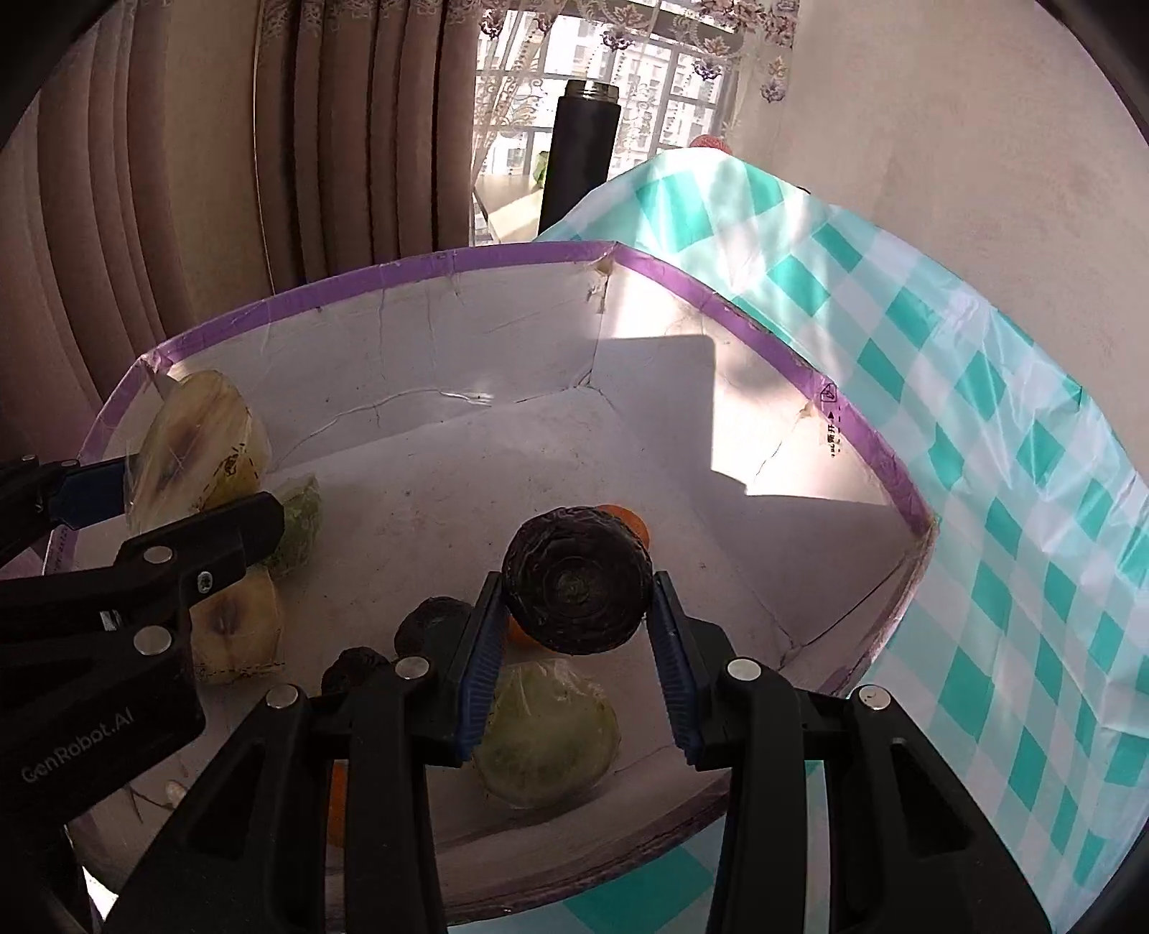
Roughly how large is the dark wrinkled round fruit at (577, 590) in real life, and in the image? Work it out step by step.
Actual span ≈ 4.1 cm
Opposite edges: (577, 506), (577, 655)
Span in the image = 655 - 506 = 149 px
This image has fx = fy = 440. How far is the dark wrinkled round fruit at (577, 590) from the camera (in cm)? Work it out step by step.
Depth = focal length · actual span / span in the image = 440 · 4.1 / 149 = 12.1 cm
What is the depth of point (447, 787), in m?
0.15
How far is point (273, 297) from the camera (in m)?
0.18
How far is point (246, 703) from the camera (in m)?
0.15
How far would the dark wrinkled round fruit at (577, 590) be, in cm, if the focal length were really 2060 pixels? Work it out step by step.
Depth = focal length · actual span / span in the image = 2060 · 4.1 / 149 = 56.7 cm
